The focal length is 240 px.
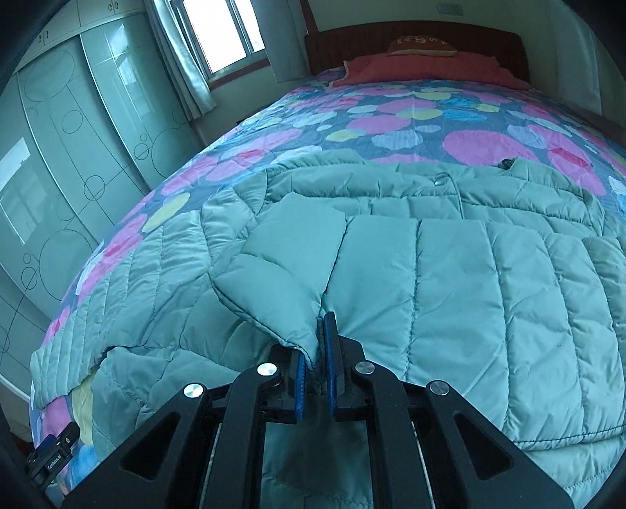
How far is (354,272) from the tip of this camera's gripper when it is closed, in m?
0.040

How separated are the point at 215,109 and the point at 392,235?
90.00 inches

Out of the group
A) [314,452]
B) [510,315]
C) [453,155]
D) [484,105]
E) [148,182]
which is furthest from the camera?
[148,182]

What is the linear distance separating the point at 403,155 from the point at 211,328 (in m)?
0.278

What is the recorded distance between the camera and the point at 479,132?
27.5cm

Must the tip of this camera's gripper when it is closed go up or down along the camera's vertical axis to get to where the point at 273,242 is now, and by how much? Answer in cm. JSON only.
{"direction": "up", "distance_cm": 4.8}

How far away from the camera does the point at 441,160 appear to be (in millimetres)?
240

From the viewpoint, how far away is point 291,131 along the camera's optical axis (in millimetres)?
465

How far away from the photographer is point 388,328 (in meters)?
0.121

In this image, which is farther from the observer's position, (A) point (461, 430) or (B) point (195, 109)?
(B) point (195, 109)

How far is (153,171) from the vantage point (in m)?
1.588

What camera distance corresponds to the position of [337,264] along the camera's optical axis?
0.493ft

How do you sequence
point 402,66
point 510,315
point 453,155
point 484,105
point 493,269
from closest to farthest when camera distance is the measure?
point 510,315 → point 493,269 → point 453,155 → point 484,105 → point 402,66

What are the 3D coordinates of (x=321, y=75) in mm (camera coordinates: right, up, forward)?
(27, 1184, 1179)

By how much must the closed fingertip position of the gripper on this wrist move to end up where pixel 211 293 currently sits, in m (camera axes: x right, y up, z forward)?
(-0.075, 0.015, 0.027)

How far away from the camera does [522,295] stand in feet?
0.349

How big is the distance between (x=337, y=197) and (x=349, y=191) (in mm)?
11

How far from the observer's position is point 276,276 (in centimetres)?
11.7

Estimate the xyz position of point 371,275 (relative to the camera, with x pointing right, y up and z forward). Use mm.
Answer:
(32, -8, 141)

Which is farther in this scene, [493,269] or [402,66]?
[402,66]

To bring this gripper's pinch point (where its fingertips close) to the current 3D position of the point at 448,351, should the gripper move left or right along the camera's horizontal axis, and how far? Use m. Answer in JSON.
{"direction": "right", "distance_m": 0.066}

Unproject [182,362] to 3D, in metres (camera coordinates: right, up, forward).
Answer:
(-0.081, -0.060, 0.120)

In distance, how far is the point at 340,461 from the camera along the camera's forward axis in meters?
0.077

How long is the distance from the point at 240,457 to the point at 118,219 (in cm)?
207.3

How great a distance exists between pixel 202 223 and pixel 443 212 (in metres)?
0.222

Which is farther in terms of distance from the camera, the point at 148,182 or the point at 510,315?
the point at 148,182
